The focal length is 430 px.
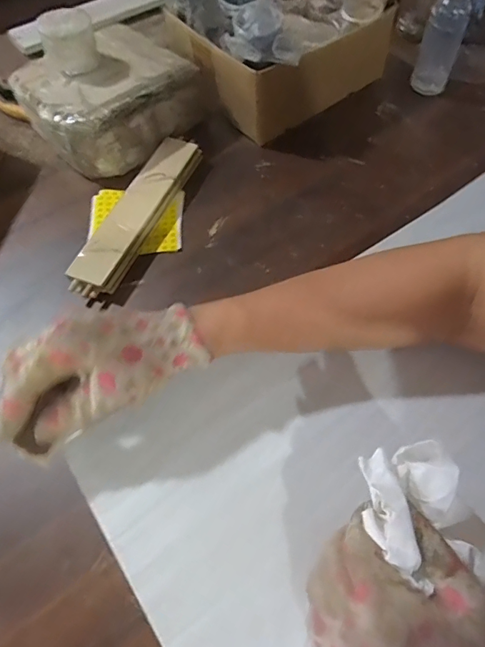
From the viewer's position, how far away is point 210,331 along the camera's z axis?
293 millimetres

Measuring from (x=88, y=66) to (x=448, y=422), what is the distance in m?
0.678

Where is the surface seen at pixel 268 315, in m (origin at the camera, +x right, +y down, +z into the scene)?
(0.019, -0.006, 0.296)

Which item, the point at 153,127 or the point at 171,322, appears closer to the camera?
the point at 171,322

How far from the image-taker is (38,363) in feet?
0.893

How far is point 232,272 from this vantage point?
610mm

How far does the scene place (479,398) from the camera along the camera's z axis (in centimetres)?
32.7

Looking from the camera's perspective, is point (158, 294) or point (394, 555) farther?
point (158, 294)

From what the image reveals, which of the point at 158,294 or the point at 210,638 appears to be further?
the point at 158,294

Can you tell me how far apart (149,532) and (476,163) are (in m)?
0.709

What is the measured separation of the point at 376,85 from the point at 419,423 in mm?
680

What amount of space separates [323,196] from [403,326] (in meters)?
0.401

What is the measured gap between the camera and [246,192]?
2.240 ft

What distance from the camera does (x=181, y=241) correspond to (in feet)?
2.031

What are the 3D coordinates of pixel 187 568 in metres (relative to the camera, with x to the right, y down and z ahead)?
(-0.035, 0.161, 0.285)

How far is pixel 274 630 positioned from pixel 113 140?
0.616 metres

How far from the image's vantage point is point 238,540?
0.956 ft

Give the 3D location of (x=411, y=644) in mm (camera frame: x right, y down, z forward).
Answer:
(79, 150, 194)

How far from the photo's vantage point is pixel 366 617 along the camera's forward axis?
207mm

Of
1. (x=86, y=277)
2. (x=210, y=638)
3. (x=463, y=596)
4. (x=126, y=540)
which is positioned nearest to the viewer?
(x=463, y=596)

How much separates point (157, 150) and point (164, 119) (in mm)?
47

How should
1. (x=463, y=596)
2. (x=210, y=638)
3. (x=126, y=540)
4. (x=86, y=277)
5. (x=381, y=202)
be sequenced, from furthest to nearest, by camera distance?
(x=381, y=202) → (x=86, y=277) → (x=126, y=540) → (x=210, y=638) → (x=463, y=596)

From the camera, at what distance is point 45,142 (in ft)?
2.365
